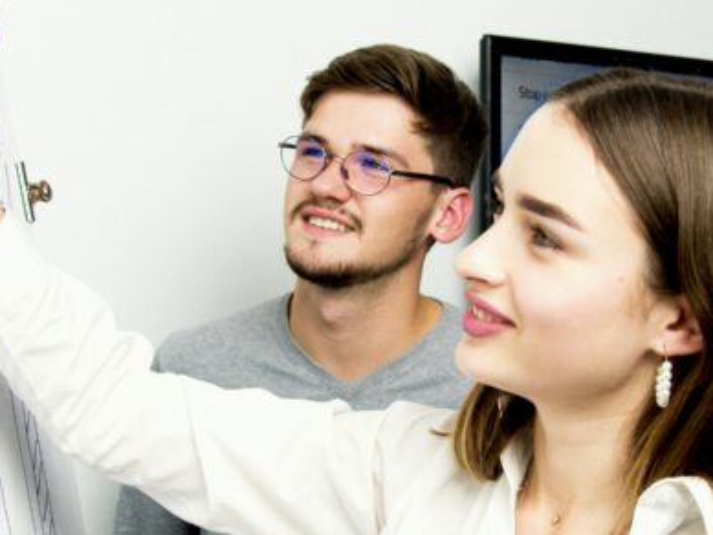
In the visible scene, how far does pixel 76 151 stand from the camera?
1.85 meters

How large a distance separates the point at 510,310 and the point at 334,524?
30 centimetres

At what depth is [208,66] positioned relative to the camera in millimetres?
1976

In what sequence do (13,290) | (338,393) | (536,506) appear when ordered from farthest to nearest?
1. (338,393)
2. (536,506)
3. (13,290)

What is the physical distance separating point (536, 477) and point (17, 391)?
18.3 inches

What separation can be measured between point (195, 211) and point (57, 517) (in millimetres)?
797

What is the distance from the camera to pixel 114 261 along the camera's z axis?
189 cm

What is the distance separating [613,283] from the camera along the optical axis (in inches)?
44.8

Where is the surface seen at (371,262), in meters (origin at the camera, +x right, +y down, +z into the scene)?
(0.02, -0.01, 1.76)

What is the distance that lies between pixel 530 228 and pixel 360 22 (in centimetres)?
102

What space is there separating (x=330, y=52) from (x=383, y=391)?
577mm

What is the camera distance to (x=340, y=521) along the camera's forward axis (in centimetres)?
132

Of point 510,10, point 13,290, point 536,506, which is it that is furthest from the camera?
point 510,10

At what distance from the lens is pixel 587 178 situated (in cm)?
114

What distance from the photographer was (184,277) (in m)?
1.96

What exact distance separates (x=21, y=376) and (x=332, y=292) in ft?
2.31

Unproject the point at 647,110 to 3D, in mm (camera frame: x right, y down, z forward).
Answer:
(237, -128, 1148)

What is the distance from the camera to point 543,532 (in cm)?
124

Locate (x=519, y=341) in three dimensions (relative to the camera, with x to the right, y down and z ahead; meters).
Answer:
(0.13, 0.06, 1.14)

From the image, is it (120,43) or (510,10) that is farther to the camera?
(510,10)

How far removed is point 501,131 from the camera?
2.20 meters

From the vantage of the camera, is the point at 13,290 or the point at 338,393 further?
the point at 338,393
